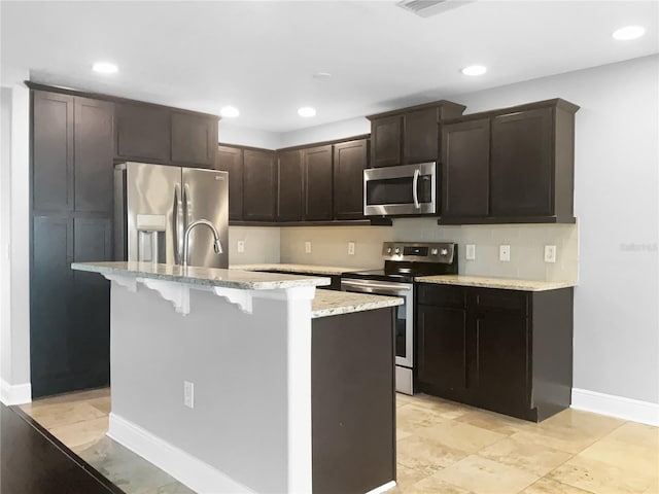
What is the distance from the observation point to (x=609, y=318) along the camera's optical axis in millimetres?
3652

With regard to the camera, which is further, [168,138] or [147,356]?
[168,138]

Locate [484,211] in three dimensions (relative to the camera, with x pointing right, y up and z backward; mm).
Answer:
(1121, 257, -3938)

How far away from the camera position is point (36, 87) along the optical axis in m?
3.94

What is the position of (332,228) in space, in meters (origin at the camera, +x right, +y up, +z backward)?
(0.03, 0.19, -5.67)

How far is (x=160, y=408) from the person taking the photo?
290cm

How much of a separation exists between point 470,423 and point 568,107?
87.0 inches

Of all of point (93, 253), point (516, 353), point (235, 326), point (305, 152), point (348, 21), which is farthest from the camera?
point (305, 152)

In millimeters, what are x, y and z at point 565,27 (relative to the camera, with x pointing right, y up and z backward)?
(1292, 1201, -2975)

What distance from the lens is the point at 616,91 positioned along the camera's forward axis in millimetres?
3598

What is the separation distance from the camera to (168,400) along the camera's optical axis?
9.32 ft

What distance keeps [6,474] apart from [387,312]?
202cm

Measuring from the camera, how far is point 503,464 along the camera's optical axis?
2.86 meters

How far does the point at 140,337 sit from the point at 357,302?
1.40 metres

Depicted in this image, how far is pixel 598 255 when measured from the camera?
3.70 meters

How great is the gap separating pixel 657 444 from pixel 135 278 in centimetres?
306

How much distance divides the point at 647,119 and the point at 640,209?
1.87 feet

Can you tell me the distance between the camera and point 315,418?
2.21m

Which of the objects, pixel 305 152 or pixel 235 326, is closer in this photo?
pixel 235 326

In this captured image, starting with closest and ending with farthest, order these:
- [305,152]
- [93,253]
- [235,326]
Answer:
[235,326]
[93,253]
[305,152]

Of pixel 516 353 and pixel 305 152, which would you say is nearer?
pixel 516 353

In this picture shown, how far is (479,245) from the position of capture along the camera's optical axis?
432cm

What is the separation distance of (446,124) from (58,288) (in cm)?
318
